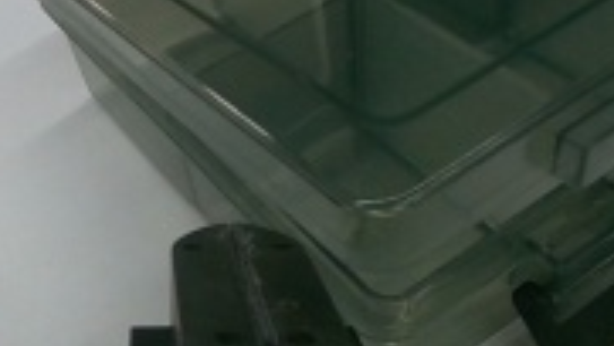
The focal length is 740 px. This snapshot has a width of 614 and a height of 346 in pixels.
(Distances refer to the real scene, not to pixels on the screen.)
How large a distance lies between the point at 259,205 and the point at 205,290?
0.041 m

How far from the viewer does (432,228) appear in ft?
0.374

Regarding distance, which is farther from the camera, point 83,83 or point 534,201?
point 83,83

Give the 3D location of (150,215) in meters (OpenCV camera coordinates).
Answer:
(-0.039, 0.011, 0.180)

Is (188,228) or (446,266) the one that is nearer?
(446,266)

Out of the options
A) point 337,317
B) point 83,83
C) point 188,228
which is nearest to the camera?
point 337,317

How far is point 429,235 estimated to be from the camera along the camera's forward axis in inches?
4.49

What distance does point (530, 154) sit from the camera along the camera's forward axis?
0.116 metres

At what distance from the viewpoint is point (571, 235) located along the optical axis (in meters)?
0.127

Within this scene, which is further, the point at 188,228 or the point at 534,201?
the point at 188,228

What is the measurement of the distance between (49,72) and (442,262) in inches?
6.02

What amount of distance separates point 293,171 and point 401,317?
0.032 m

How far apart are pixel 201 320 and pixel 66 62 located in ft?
0.543

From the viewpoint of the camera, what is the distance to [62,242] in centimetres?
17.6

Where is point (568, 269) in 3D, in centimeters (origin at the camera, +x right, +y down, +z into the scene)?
(4.2, 1.6, 12.8)

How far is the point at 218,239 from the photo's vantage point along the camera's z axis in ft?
0.351

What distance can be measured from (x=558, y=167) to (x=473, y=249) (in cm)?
1.7

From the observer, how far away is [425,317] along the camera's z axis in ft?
0.392

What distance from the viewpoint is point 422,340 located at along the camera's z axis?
0.119m

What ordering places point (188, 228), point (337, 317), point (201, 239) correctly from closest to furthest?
point (337, 317)
point (201, 239)
point (188, 228)

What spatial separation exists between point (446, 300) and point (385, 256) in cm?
1.4

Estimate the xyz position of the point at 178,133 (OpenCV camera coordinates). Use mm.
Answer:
(-27, -8, 154)

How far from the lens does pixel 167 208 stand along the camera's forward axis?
182 mm
